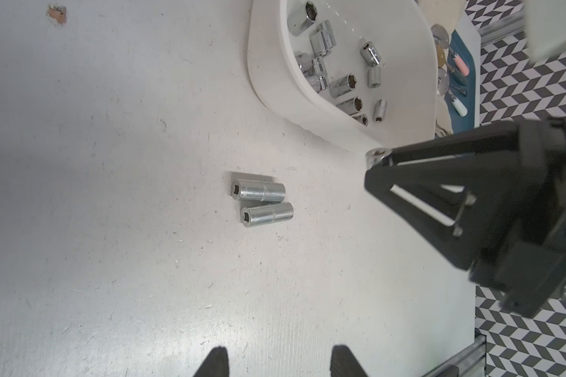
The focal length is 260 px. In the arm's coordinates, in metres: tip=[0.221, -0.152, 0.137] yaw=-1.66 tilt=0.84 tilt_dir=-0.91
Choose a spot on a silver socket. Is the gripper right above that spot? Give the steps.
Silver socket: pixel (249, 190)
Where the gripper would land: (156, 283)
Gap right in the picture ≈ 0.068 m
Gap up in the picture ≈ 0.065 m
Picture right, in the arm's axes = (cos(yaw), sin(yaw)) = (cos(-1.66), sin(-1.66)) = (-0.089, -0.996)
Picture up, in the arm's axes = (-sin(yaw), cos(yaw)) = (0.996, -0.089)
Move = gap right * picture right + gap up * picture up = 0.068 * (-0.089, -0.996) + 0.065 * (0.996, -0.089) = (0.059, -0.074) m
Goal = tip + move = (0.221, -0.152) + (0.059, -0.074) = (0.280, -0.226) m
Distance to move = sqrt(0.059^2 + (-0.074)^2) = 0.095 m
Lined up (within 0.02 m)? 0.095 >= 0.02, so no
